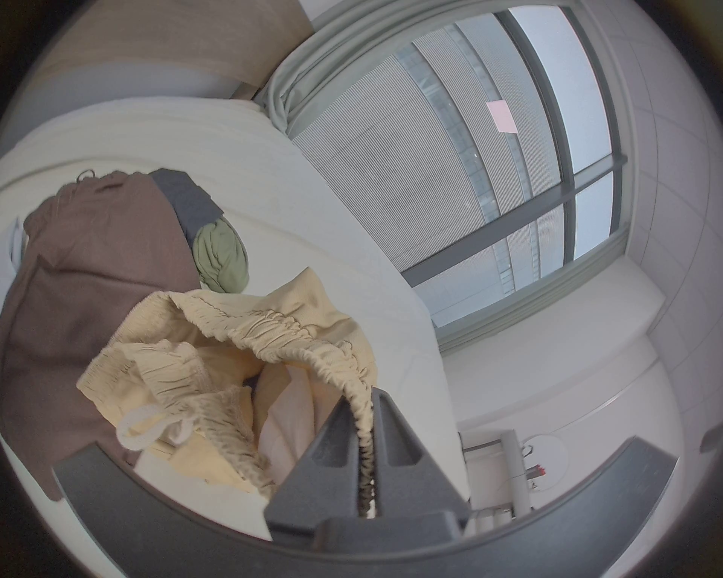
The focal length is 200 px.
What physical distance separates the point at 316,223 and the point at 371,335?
1.396ft

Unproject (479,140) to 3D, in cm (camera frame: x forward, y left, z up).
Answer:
(91.4, -74.4, 92.8)

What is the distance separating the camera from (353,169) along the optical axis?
1.06 m

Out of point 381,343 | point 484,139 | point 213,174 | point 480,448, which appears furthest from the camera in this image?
point 480,448

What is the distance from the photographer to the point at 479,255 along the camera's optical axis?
4.574 feet

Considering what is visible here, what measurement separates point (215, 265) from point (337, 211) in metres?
0.74

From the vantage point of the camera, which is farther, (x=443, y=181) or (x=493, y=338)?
(x=493, y=338)

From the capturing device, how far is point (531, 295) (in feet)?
4.84

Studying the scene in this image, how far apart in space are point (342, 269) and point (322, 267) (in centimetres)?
11.6

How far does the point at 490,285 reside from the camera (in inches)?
62.81

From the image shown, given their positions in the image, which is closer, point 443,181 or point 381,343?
point 381,343

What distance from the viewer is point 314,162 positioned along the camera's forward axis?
40.22 inches

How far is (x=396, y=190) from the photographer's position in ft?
3.81

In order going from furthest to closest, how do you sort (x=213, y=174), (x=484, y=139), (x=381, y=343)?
(x=484, y=139) > (x=381, y=343) > (x=213, y=174)

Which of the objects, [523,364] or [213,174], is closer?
[213,174]

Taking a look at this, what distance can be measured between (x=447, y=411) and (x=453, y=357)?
1184 mm

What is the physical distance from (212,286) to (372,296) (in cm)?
59.1

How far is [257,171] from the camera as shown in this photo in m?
0.48

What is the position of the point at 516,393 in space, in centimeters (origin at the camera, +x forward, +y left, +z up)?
(144.3, -150.9, -101.1)

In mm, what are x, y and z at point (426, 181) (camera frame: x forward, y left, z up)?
(1119, -418, 691)

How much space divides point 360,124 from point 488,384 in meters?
2.40

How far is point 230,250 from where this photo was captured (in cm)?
27.6

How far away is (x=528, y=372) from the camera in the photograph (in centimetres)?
145.1
